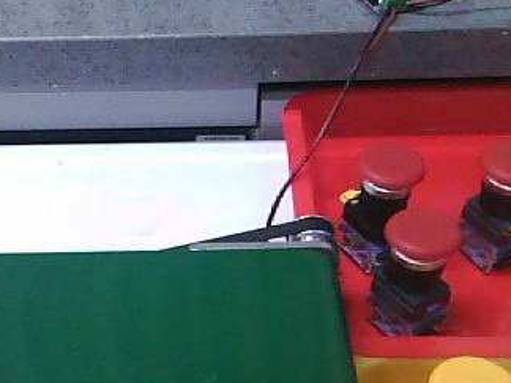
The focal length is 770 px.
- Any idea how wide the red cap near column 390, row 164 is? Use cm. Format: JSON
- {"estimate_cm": 3.6}
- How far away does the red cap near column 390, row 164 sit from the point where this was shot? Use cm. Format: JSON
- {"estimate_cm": 44.2}
